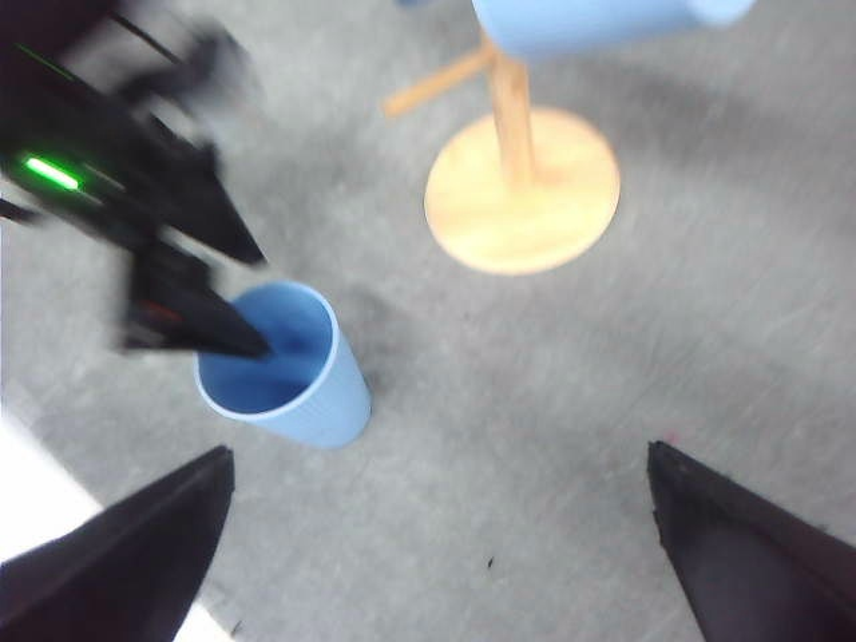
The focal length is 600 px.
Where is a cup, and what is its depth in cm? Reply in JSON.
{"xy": [308, 367], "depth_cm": 40.9}
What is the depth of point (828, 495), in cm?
34.5
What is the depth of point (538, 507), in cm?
37.1
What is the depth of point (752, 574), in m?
0.088
